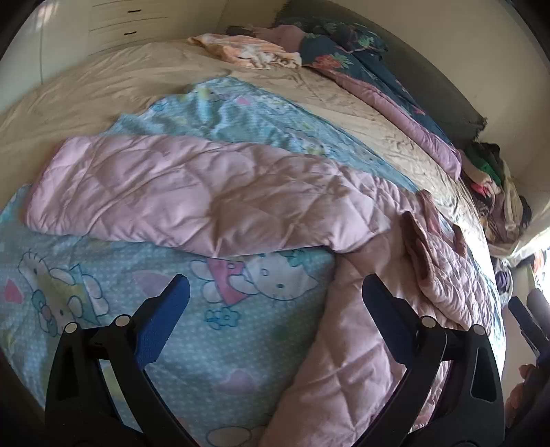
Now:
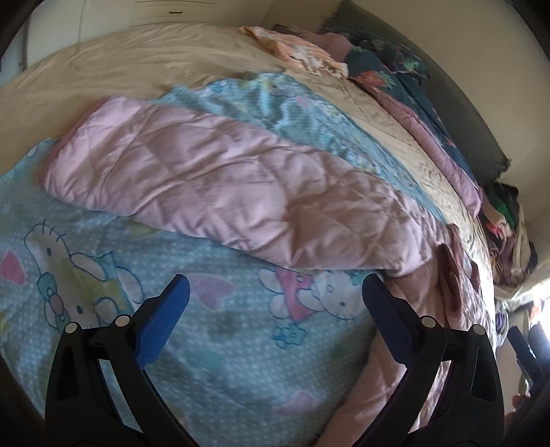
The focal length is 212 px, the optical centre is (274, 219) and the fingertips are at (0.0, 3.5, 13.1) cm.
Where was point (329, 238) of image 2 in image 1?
[247, 225]
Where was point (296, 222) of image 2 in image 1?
[218, 215]
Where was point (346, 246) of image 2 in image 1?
[264, 230]
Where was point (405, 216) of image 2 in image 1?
[344, 191]
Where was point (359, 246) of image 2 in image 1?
[280, 228]
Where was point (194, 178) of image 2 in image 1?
[127, 195]
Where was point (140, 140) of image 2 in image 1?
[90, 172]
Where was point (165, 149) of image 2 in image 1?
[107, 176]
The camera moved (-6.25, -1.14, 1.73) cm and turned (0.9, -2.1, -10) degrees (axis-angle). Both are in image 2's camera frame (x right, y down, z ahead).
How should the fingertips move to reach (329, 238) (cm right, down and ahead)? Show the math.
Match in image 1: (247, 225)
Lens distortion: small
Corrected for the turn = (247, 225) rotated by (-0.9, 2.1, 10) degrees = (254, 224)
Disparity in x = 254 - 329 = -75 px
Pixels from centre = 254 - 274 = -20 px
Depth = (focal length · move right - pixels from centre · move ahead) / disparity = (212 · (-6.25) - (-20) · 1.73) / (-75) = (-1325 - (-34.6)) / (-75) = -1290.4 / (-75) = 17.2 cm
Right of the camera = (x - centre x) · depth / focal length = (329 - 274) · 17.2 / 212 = 4.5 cm
Down from the camera = (y - centre y) · depth / focal length = (238 - 219) · 17.2 / 212 = 1.5 cm
Offset = (right, down, depth) - fingertips = (4.5, 1.5, 17.2) - (0.0, 3.5, 13.1) = (4.5, -2.0, 4.1) cm
Between the fingers? no
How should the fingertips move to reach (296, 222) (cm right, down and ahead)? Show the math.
Match in image 1: (218, 215)
Lens distortion: small
Corrected for the turn = (218, 215) rotated by (-0.9, 2.1, 10) degrees = (227, 209)
Disparity in x = 227 - 296 = -69 px
Pixels from centre = 227 - 274 = -47 px
Depth = (focal length · move right - pixels from centre · move ahead) / disparity = (212 · (-6.25) - (-47) · 1.73) / (-69) = (-1325 - (-81.31)) / (-69) = -1243.69 / (-69) = 18.0 cm
Right of the camera = (x - centre x) · depth / focal length = (296 - 274) · 18.0 / 212 = 1.9 cm
Down from the camera = (y - centre y) · depth / focal length = (222 - 219) · 18.0 / 212 = 0.3 cm
Offset = (right, down, depth) - fingertips = (1.9, 0.3, 18.0) - (0.0, 3.5, 13.1) = (1.9, -3.2, 4.9) cm
Between the fingers? no
